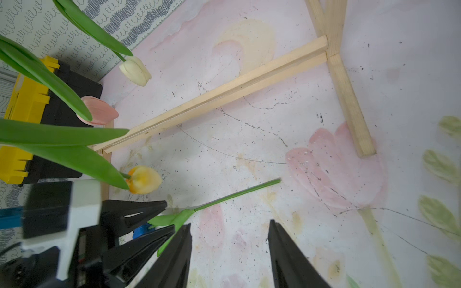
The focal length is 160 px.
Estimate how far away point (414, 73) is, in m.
0.18
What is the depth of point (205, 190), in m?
0.30
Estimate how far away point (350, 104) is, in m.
0.19
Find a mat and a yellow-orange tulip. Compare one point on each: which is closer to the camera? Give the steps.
Mat: at (324, 99), depth: about 22.6 cm
Yellow-orange tulip: at (143, 179), depth: about 20.2 cm
Compare the depths: 20.2 < 22.6
Closer: yellow-orange tulip
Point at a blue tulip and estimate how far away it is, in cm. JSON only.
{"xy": [237, 194], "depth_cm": 26.3}
